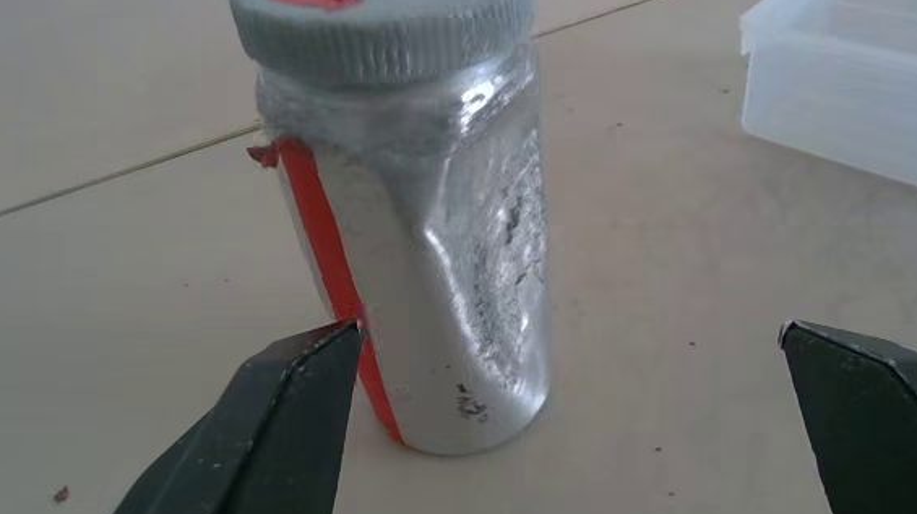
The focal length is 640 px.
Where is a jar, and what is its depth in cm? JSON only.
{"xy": [388, 34], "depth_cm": 9.4}
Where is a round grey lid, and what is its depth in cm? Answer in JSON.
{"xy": [395, 2], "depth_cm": 9.7}
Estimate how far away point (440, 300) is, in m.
0.128
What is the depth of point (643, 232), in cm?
22.7
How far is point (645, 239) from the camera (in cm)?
22.4
